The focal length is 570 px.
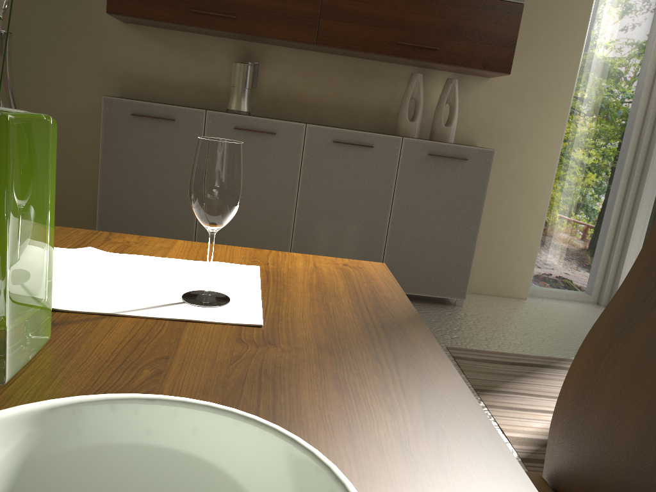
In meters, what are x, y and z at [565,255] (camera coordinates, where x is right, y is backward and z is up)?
(1.73, -4.13, -0.07)

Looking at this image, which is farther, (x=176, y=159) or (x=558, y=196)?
(x=558, y=196)

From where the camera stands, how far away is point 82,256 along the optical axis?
0.94 m

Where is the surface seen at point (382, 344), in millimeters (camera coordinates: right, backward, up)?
(72, -760, -132)

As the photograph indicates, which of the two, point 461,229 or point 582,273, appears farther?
point 582,273

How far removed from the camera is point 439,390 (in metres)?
0.65

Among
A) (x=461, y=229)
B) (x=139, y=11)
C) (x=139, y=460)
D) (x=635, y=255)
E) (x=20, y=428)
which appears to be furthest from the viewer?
(x=635, y=255)

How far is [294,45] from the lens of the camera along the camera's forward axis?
11.1 feet

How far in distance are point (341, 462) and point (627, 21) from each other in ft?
13.7

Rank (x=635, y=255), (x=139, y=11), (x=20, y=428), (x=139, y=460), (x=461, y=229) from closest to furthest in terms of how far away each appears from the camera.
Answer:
(x=20, y=428) < (x=139, y=460) < (x=139, y=11) < (x=461, y=229) < (x=635, y=255)

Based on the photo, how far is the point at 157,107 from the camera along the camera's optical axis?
3.23 m

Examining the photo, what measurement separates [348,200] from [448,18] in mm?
1185

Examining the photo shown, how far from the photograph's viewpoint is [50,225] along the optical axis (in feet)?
1.94

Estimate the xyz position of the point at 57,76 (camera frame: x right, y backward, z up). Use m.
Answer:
(-1.65, -3.47, 1.04)

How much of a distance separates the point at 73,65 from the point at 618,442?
11.7 feet

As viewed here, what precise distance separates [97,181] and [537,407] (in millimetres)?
2878

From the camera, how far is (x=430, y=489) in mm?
468

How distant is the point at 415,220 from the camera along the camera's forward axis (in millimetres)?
3506

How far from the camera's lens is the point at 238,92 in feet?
11.0

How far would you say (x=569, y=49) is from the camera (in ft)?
12.1

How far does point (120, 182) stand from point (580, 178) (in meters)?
3.08

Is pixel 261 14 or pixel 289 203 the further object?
pixel 289 203

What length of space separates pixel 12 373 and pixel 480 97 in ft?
11.8
